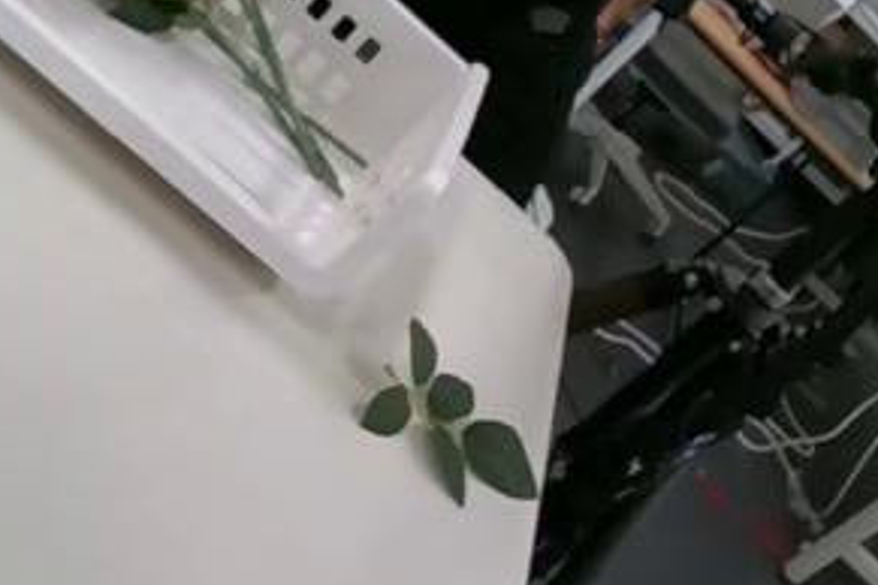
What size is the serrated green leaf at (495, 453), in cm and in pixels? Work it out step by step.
Physical size ≈ 5.0 cm
Opposite edges: (482, 422), (512, 495)
Size in the image = sqrt((512 - 482)^2 + (495 - 422)^2) = 79 px
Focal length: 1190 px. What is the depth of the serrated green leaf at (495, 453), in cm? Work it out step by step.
Depth = focal length * physical size / size in the image = 1190 * 5.0 / 79 = 75.3 cm
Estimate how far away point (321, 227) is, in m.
0.810
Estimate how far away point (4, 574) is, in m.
0.464
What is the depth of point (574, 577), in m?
1.155
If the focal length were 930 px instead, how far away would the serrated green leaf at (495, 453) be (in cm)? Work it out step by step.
Depth = focal length * physical size / size in the image = 930 * 5.0 / 79 = 58.9 cm
